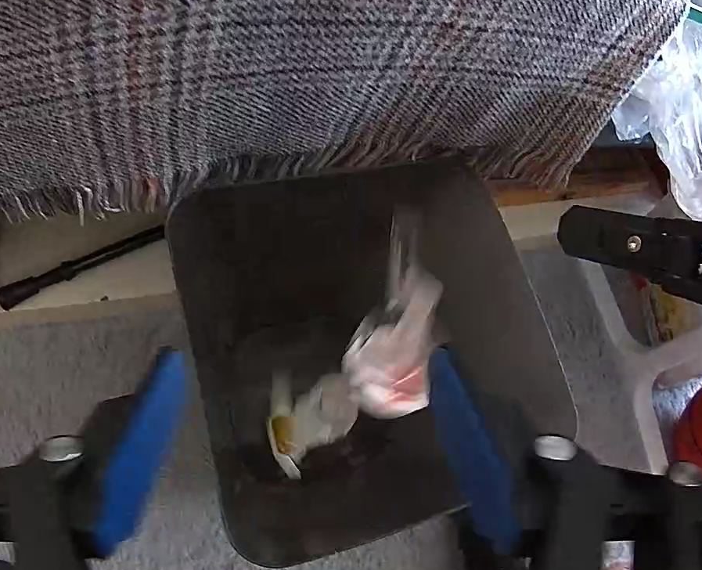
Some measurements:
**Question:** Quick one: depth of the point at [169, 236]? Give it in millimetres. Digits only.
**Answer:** 230

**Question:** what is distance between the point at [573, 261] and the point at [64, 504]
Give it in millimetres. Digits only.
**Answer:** 620

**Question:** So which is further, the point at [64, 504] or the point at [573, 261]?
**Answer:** point at [573, 261]

